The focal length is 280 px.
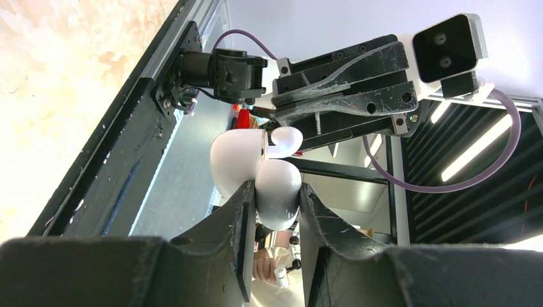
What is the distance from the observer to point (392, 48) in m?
0.203

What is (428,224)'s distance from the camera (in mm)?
3698

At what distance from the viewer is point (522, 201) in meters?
2.391

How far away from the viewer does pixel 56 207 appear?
0.285 metres

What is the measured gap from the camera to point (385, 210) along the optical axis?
14.580 ft

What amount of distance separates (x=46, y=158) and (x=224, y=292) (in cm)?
29.0

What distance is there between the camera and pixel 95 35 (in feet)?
0.985

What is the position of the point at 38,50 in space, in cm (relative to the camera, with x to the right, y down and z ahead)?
(-20.8, -9.0, 23.9)

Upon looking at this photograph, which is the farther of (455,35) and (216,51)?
(216,51)

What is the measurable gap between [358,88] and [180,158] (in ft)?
1.471

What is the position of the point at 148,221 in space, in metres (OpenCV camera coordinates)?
(-0.216, 0.116, 0.468)

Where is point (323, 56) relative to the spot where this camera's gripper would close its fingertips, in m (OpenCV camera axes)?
(0.040, -0.100, 0.081)

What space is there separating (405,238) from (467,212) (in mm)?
1179

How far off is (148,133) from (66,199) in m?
0.157

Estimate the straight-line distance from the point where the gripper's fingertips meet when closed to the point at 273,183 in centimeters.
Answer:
2.5

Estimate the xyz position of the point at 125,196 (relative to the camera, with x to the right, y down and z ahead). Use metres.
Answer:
(-0.214, 0.061, 0.389)

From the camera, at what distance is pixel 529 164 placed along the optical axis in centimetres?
238.3

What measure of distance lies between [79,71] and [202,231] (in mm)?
296

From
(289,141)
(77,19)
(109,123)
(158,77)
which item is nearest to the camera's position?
(289,141)

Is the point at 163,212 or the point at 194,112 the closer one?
the point at 163,212

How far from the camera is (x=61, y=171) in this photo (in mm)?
282

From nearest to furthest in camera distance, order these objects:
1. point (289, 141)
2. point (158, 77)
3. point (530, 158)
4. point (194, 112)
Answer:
point (289, 141)
point (158, 77)
point (194, 112)
point (530, 158)

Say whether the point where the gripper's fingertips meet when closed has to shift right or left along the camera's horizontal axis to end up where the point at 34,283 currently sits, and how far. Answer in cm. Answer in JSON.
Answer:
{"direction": "left", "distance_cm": 2.8}

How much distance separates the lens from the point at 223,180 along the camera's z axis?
141 millimetres

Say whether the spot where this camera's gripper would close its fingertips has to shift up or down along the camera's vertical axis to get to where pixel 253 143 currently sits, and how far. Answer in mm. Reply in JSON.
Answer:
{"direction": "up", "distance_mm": 24}

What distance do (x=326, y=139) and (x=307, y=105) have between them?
7.0 cm

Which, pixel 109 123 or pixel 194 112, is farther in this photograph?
pixel 194 112
